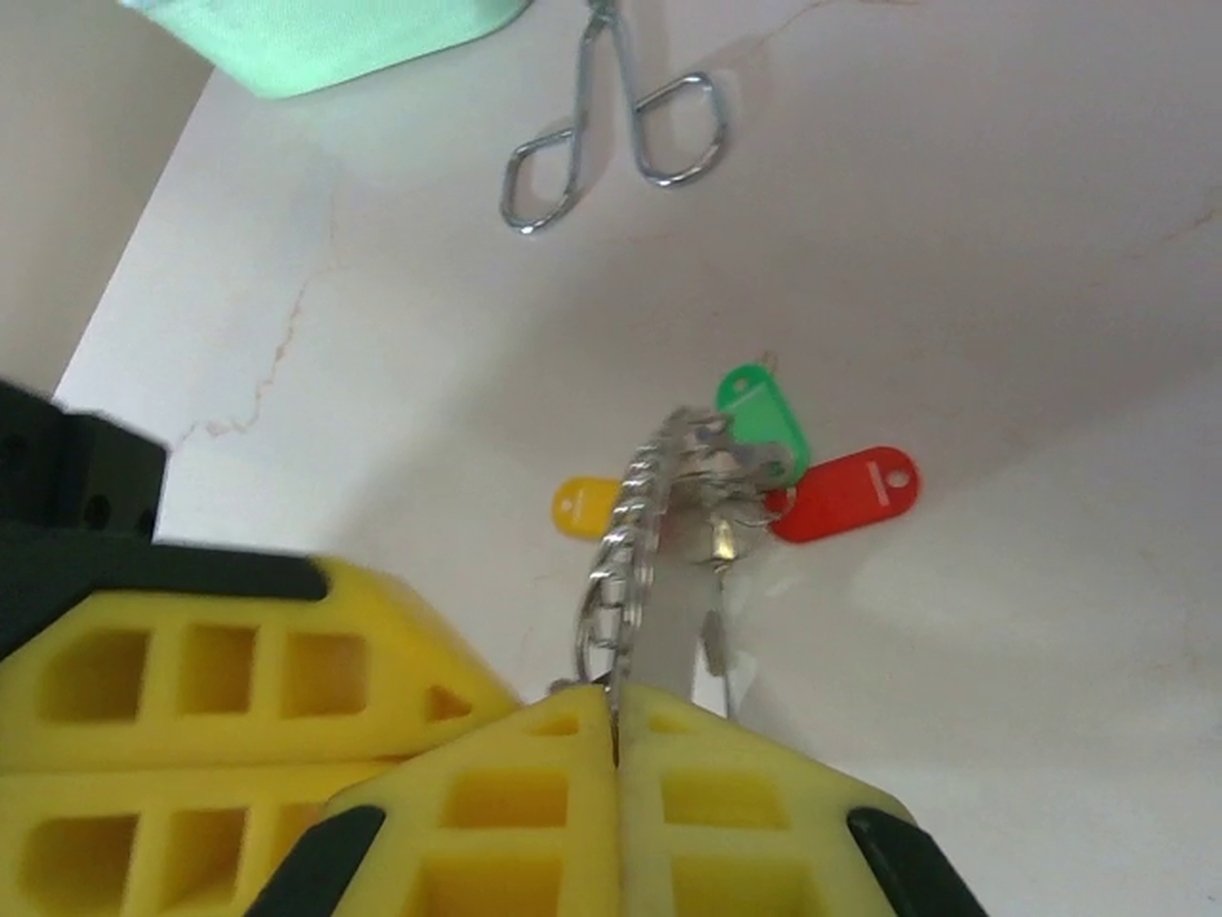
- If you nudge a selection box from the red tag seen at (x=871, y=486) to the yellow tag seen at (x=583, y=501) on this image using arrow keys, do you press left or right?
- left
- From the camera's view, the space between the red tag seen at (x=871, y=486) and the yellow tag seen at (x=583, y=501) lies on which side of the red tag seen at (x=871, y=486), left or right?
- left
